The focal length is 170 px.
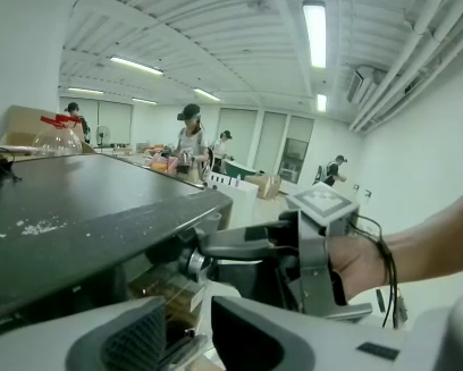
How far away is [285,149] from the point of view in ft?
19.491

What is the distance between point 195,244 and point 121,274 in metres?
0.104

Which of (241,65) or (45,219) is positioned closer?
(45,219)

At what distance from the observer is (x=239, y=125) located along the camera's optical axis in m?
5.959

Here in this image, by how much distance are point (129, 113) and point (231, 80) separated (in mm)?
4242

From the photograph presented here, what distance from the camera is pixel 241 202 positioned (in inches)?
114.01

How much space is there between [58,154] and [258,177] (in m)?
4.676

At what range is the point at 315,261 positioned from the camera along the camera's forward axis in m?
0.147

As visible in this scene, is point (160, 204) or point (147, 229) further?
point (160, 204)

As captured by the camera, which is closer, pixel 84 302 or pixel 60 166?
pixel 84 302

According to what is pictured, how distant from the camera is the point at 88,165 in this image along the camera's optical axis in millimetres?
321

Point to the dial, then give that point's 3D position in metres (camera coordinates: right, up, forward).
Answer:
(193, 262), at (-0.041, -0.089, 0.180)

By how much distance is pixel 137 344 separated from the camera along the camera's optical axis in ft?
0.189

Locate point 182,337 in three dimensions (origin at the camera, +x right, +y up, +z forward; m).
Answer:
(-0.063, -0.237, 0.196)

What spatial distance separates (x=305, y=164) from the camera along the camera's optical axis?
565.4 cm

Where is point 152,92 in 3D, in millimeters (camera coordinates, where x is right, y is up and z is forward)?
(-2541, 3338, 5256)

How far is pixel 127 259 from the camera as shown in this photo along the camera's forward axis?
101 mm

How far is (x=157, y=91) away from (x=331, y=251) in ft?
21.486
